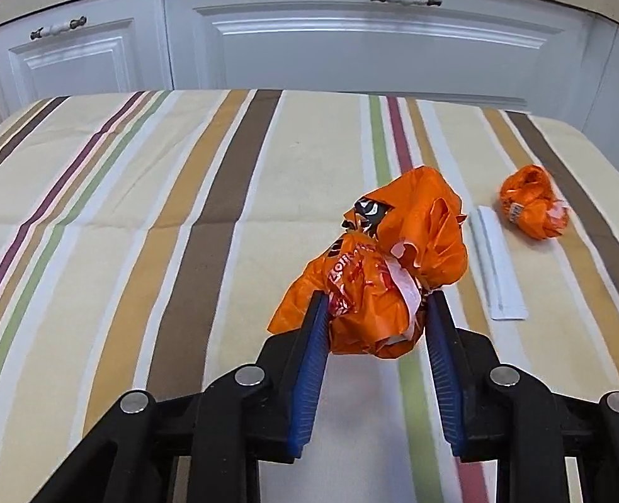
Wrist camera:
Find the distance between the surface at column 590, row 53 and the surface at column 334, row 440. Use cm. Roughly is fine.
around 82 centimeters
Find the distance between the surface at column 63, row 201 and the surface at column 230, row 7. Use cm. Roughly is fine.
around 42 centimeters
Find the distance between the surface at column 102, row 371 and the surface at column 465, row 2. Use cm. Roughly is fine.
around 68 centimeters
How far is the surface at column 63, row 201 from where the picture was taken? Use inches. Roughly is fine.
around 11 inches
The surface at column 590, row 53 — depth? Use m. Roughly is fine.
around 0.55 meters
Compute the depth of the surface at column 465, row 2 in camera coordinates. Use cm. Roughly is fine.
around 51 centimeters
